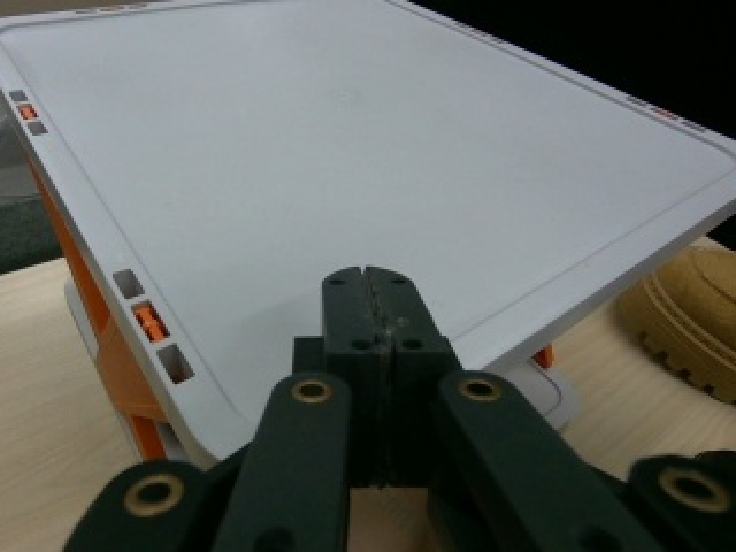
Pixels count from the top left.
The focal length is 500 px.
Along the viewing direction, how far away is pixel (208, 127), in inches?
6.8 in

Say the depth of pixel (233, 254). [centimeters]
11.3 cm

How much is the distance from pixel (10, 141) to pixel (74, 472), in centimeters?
169.1 cm

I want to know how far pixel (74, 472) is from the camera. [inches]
9.4 in

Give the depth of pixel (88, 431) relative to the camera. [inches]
10.1 in

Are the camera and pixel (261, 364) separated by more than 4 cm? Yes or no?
yes

